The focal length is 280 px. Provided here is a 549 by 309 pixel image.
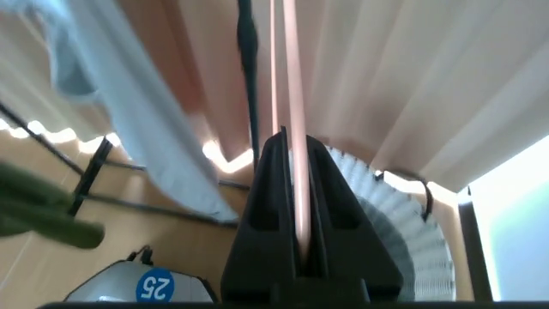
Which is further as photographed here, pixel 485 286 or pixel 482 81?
pixel 485 286

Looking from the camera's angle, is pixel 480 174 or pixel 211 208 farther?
pixel 480 174

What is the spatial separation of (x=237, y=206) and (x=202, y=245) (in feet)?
0.623

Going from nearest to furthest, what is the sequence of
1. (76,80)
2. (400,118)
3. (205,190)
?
(76,80) → (205,190) → (400,118)

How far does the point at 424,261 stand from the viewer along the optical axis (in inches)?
25.43

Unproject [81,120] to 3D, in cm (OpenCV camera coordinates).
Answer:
(-73.4, -13.0, 105.6)

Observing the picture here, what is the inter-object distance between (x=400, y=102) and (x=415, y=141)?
0.197 m

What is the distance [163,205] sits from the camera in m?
1.109

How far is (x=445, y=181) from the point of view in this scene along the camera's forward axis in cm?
108.6

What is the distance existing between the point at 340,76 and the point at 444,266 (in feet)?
1.663

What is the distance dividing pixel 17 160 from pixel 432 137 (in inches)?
63.88

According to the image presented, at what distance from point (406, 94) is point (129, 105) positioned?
0.666 meters

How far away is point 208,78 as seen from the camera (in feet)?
2.404

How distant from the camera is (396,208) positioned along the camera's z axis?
2.341 ft

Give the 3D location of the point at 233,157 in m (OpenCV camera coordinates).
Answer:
(-0.161, 0.011, 1.134)

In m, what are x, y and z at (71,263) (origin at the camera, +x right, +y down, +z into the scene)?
(-0.736, 0.398, 1.007)

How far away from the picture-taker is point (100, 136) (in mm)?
1178

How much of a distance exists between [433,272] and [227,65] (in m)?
0.686

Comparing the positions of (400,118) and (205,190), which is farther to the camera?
(400,118)

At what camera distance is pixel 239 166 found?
3.762 feet

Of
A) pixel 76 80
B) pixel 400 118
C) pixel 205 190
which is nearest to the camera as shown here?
pixel 76 80

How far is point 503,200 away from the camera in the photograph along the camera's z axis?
916mm

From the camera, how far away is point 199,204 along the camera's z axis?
0.647 m
